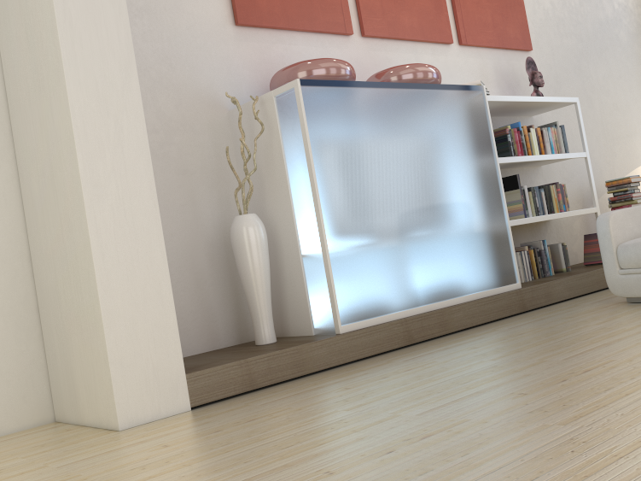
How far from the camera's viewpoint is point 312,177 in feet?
13.4

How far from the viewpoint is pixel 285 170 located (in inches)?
167

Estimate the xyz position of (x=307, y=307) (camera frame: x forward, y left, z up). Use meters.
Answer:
(4.23, 0.07, -0.38)

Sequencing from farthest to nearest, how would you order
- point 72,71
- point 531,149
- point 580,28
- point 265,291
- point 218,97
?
1. point 580,28
2. point 531,149
3. point 218,97
4. point 265,291
5. point 72,71

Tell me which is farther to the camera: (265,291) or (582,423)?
(265,291)

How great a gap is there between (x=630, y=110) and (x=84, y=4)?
20.6 feet

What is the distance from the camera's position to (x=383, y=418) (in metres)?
2.60

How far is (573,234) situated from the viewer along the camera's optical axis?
6.90m

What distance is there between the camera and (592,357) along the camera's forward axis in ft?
10.2

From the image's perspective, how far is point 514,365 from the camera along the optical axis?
321 cm

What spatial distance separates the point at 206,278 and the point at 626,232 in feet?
8.52

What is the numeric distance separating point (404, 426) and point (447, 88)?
3002 mm

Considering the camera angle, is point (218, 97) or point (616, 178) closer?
point (218, 97)

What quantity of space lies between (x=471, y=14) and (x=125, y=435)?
466 centimetres

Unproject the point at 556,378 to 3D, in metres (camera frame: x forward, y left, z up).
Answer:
(2.79, -0.86, -0.50)

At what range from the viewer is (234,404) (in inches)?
132

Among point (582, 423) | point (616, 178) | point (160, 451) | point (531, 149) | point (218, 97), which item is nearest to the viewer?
point (582, 423)

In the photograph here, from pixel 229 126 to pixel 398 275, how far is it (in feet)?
4.47

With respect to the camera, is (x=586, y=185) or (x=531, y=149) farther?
(x=586, y=185)

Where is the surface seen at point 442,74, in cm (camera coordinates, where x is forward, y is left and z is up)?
(600, -96, 131)

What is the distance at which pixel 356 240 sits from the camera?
4.22 m

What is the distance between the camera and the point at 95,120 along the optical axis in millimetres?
3259

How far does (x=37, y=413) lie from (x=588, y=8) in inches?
256
